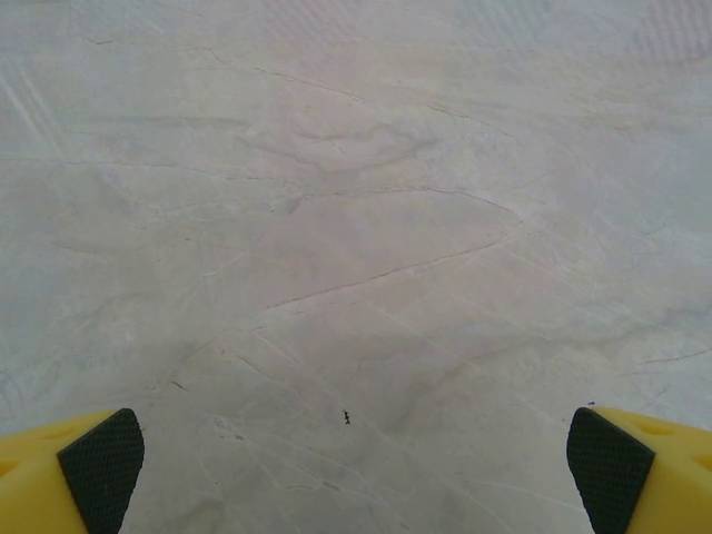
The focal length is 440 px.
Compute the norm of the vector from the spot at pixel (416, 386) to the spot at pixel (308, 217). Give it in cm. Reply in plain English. Estimated: 8.5cm.
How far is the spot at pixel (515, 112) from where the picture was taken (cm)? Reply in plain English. Roughly 24.1cm.
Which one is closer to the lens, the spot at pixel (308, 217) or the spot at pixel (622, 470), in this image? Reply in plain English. The spot at pixel (622, 470) is nearer.
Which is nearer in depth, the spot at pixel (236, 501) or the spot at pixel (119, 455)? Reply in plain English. the spot at pixel (119, 455)
